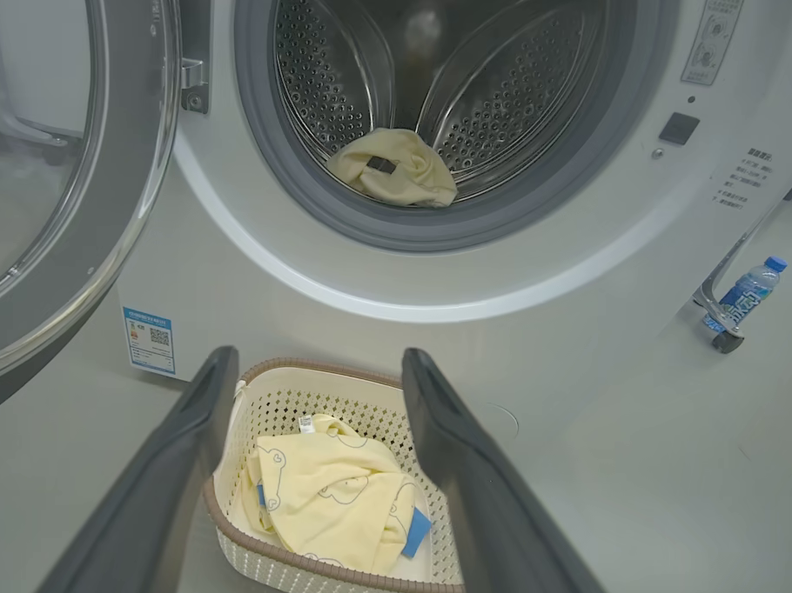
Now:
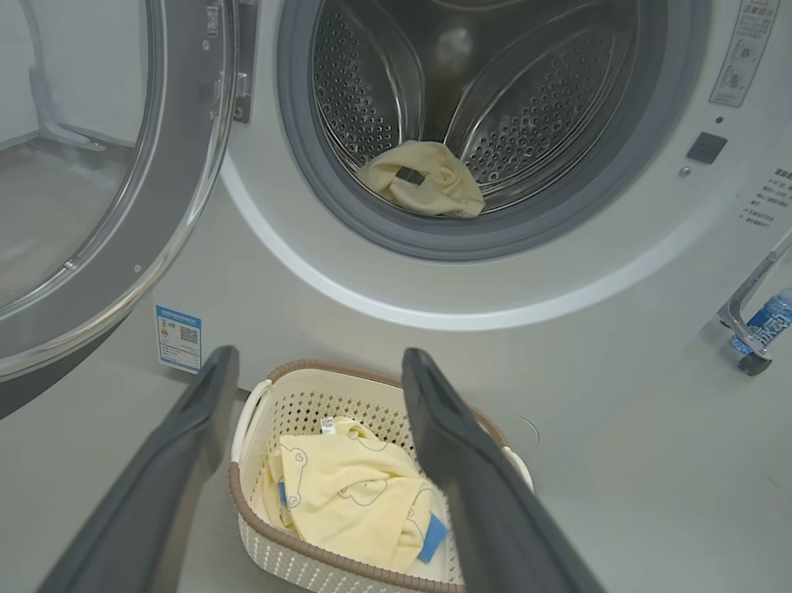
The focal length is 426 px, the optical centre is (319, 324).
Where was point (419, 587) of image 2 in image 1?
[408, 589]
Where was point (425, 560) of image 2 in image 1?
[408, 555]
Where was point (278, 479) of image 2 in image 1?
[256, 481]
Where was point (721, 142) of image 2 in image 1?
[694, 122]
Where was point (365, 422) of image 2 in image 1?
[344, 418]
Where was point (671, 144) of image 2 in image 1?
[643, 126]
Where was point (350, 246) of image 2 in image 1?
[321, 239]
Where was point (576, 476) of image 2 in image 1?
[557, 462]
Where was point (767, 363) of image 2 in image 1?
[739, 340]
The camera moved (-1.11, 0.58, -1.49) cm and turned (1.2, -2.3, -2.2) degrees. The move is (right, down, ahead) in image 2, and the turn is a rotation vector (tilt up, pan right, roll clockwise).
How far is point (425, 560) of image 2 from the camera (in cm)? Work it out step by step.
Match in image 1: (408, 555)
Lens distortion: small
With the camera's turn undone = (408, 555) rotated by (-1.2, 2.3, 2.2) degrees = (418, 572)
Shift in y = 572 - 560 = 12 px
Pixels from centre = 572 - 324 = 248 px
Depth = (focal length × move down - pixels from centre × move ahead) / shift = (426 × 0.58 - 248 × (-1.49)) / 12 = (247.08 - (-369.52)) / 12 = 616.6 / 12 = 51.4 cm
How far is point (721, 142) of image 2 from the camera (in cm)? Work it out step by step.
Match in image 1: (694, 122)
Lens distortion: too large to triangulate
Estimated depth ≈ 33.1 cm
